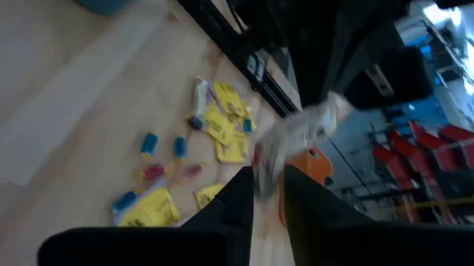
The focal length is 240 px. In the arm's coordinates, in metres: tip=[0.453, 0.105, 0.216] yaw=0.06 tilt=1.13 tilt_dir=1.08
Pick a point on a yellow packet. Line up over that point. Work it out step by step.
Yellow packet: pixel (206, 194)
Going straight down, the gripper lands at: (262, 175)
Offset right in the picture: about 0.155 m (as if seen from straight overhead; perspective puts the point's pixel left of the landing spot)
Offset up in the picture: about 0.067 m (as if seen from straight overhead; perspective puts the point's pixel below the landing spot)
Picture right, in the arm's axes = (cos(yaw), sin(yaw)) = (cos(0.06), sin(0.06)) = (0.998, 0.060)
Picture up, in the arm's axes = (-sin(yaw), cos(yaw)) = (-0.060, 0.998)
Move = offset right * picture right + offset up * picture up = 0.155 * (0.998, 0.060) + 0.067 * (-0.060, 0.998) = (0.151, 0.076) m
Target = tip + move = (0.453, 0.105) + (0.151, 0.076) = (0.604, 0.181) m
Length of the move = sqrt(0.151^2 + 0.076^2) = 0.169 m
Lined up already (within 0.02 m)? 0.169 >= 0.02, so no
